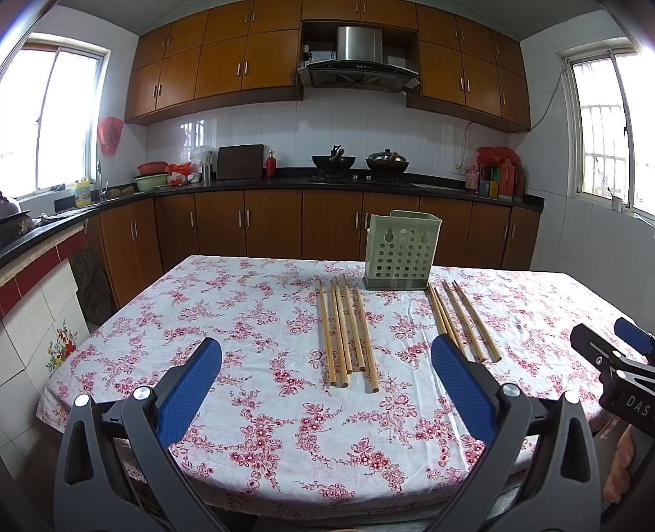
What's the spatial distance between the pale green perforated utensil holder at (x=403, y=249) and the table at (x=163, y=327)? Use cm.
43.2 cm
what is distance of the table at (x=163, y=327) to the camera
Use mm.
The camera is 320 mm from the table at (x=163, y=327).
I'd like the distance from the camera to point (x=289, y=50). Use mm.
Estimated at 1344 mm.
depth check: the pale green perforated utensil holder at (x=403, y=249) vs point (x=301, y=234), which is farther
It would be point (x=301, y=234).
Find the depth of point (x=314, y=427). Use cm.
Depth: 20.3 cm.
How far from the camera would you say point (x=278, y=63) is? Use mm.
1385 mm, roughly.
